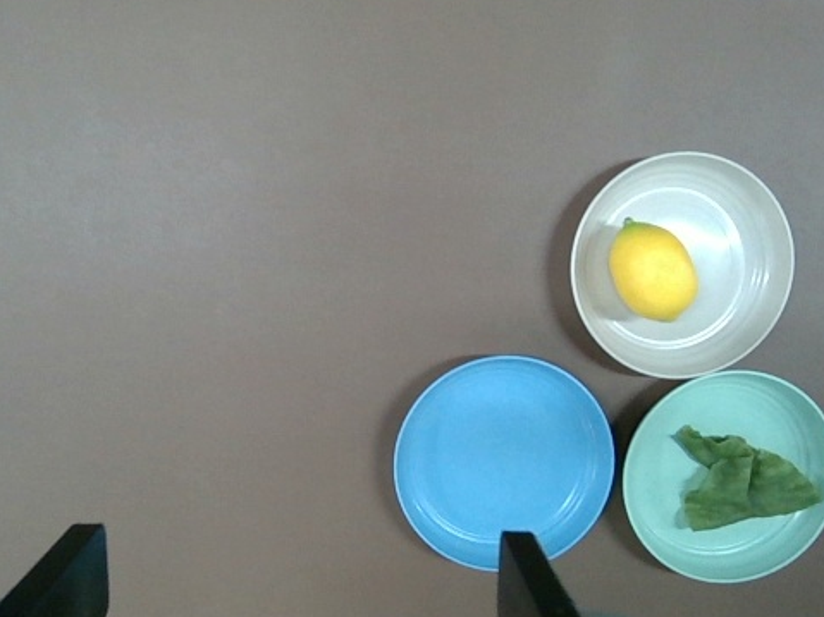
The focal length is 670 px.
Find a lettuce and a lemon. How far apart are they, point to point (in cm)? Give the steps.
Lettuce: at (740, 482), depth ≈ 58.9 cm
Lemon: at (651, 272), depth ≈ 54.6 cm
Offset in the image plane ≈ 21.0 cm
Depth offset = 58.9 - 54.6 = 4.3 cm
Distance = √(offset in the image plane² + depth offset²) = √(21.0² + 4.3²) = 21.4 cm
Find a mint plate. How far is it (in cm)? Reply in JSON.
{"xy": [805, 427], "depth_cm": 59.2}
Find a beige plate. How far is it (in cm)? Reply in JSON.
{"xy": [745, 244], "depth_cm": 58.5}
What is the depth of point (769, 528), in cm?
60.9
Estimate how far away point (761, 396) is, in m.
0.595
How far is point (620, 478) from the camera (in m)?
0.617
